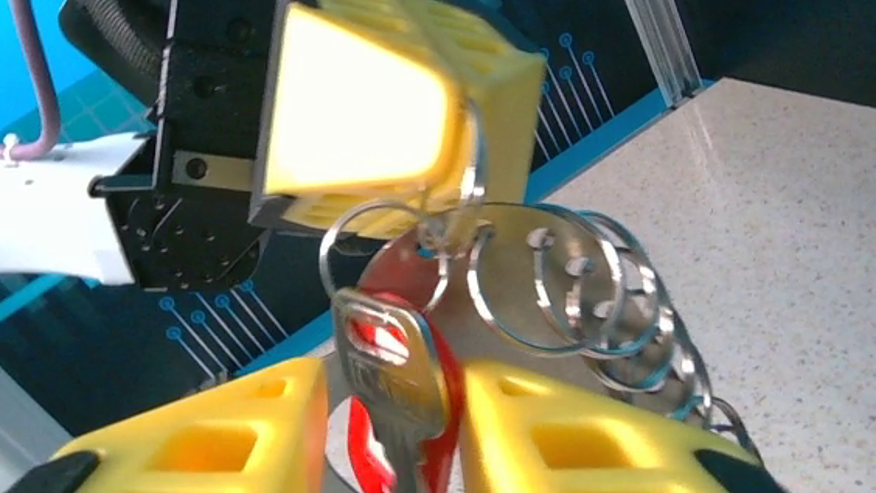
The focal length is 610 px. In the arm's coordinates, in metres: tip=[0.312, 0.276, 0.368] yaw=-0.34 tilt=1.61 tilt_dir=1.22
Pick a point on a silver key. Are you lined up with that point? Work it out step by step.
Silver key: at (401, 388)
Going straight down, the gripper lands at: (390, 387)
Error right in the picture ≈ 0.003 m
Error up in the picture ≈ -0.001 m
Picture right, in the arm's axes = (cos(yaw), sin(yaw)) = (cos(-0.34), sin(-0.34)) = (0.943, -0.333)
Picture up, in the arm's axes = (-sin(yaw), cos(yaw)) = (0.333, 0.943)
Move = error right * picture right + error up * picture up = 0.003 * (0.943, -0.333) + (-0.001) * (0.333, 0.943) = (0.002, -0.002) m
New position = tip + move = (0.312, 0.276) + (0.002, -0.002) = (0.314, 0.274) m
Distance to move = sqrt(0.002^2 + (-0.002)^2) = 0.003 m
Lined up (within 0.02 m)? 0.003 < 0.02, so yes
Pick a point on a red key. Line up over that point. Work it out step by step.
Red key: at (370, 467)
Going straight down, the gripper lands at: (390, 387)
Error right in the picture ≈ -0.013 m
Error up in the picture ≈ 0.003 m
Picture right, in the arm's axes = (cos(yaw), sin(yaw)) = (cos(-0.34), sin(-0.34)) = (0.943, -0.333)
Picture up, in the arm's axes = (-sin(yaw), cos(yaw)) = (0.333, 0.943)
Move = error right * picture right + error up * picture up = -0.013 * (0.943, -0.333) + 0.003 * (0.333, 0.943) = (-0.011, 0.007) m
New position = tip + move = (0.312, 0.276) + (-0.011, 0.007) = (0.301, 0.283) m
Distance to move = sqrt((-0.011)^2 + 0.007^2) = 0.013 m
Lined up already (within 0.02 m)? 0.013 < 0.02, so yes
